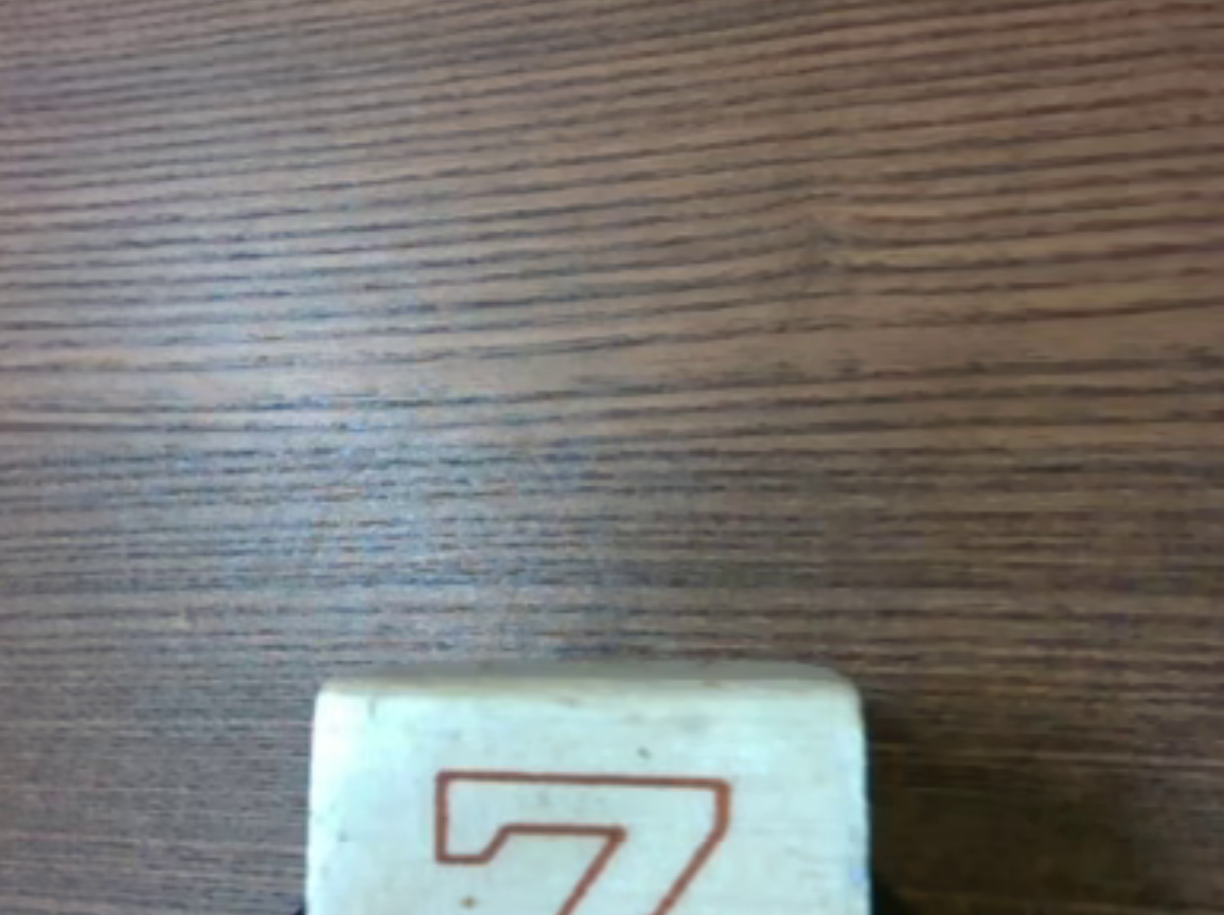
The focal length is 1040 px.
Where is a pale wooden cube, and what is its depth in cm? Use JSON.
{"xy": [589, 821], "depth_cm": 6.4}
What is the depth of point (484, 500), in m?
0.127
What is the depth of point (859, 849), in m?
0.064
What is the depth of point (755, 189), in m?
0.124
